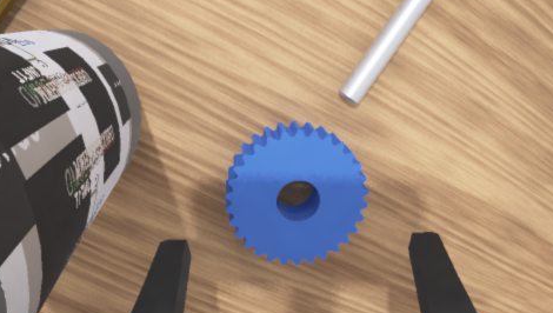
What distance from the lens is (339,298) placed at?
0.165 m

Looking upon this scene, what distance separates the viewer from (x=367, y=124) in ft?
0.488

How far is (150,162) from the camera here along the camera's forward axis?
146mm

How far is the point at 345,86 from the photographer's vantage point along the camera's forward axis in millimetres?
139

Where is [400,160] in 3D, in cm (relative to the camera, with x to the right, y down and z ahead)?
(3.9, 0.1, 15.3)

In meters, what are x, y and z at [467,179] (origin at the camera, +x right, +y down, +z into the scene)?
(0.064, 0.007, 0.157)

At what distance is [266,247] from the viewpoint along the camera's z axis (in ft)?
0.469

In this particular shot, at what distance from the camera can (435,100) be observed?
0.488 feet

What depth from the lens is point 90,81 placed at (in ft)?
0.334

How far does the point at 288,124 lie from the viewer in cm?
14.7
